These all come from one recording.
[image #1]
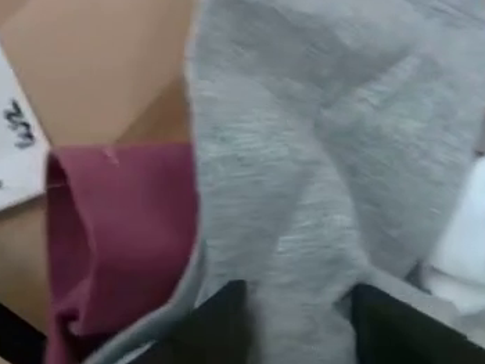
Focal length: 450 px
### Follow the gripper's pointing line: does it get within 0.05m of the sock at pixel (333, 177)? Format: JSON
{"estimate": true}

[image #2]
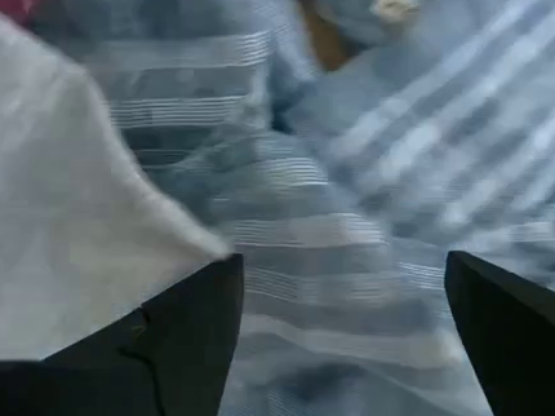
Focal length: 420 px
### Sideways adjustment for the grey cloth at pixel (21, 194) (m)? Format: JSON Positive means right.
{"right_m": -0.086}

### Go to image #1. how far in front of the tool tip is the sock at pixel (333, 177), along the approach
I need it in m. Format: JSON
{"estimate_m": 0.015}

